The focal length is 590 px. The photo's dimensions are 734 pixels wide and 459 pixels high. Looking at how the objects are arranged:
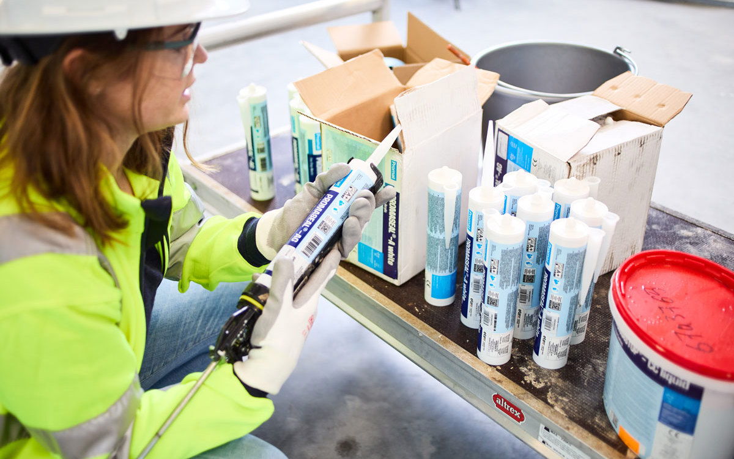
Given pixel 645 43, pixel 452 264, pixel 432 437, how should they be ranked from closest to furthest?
1. pixel 452 264
2. pixel 432 437
3. pixel 645 43

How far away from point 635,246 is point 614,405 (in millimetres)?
512

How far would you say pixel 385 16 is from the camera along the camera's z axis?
215 centimetres

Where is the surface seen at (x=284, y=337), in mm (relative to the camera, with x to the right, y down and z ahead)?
(-140, 182, 991)

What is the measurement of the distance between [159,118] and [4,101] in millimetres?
207

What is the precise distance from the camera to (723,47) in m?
3.94

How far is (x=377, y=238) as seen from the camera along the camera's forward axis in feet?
4.23

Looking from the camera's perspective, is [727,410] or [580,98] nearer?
[727,410]

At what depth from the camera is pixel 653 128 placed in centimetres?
120

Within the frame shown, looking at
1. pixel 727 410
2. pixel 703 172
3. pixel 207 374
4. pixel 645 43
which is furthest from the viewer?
pixel 645 43

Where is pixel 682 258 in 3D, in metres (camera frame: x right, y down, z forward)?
(0.52, 0.05, 0.96)

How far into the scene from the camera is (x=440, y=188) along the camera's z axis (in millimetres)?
1110

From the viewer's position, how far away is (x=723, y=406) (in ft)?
2.53

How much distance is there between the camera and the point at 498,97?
151 cm

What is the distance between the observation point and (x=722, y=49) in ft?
12.8

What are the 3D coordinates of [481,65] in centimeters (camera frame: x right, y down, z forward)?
(33, -47, 168)

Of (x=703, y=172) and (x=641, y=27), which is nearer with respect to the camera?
(x=703, y=172)

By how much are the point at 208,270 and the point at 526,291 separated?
0.69 m

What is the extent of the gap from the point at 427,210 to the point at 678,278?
466mm

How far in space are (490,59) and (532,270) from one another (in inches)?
33.5

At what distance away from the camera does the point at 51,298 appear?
0.78 meters

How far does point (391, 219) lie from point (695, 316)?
59 cm

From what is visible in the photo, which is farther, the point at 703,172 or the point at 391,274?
the point at 703,172
